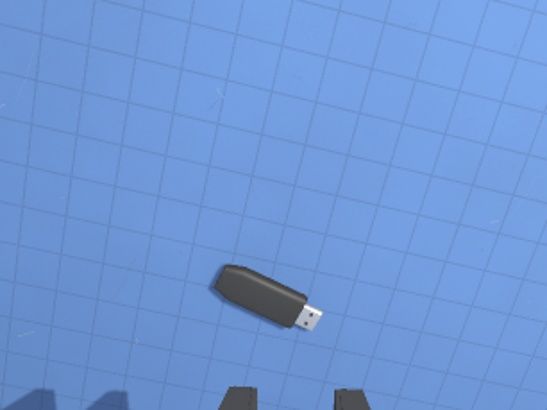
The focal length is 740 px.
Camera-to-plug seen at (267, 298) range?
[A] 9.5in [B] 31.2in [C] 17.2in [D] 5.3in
A
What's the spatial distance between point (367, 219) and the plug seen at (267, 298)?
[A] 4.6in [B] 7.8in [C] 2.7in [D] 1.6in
D
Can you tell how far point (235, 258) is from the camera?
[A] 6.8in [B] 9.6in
B
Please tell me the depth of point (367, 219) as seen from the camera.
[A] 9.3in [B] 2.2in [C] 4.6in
A
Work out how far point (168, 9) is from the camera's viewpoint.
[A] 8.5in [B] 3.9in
A
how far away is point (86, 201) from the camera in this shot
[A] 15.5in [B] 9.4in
B
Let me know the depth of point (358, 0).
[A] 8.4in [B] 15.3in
A
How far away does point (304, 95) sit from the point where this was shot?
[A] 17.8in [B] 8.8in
B
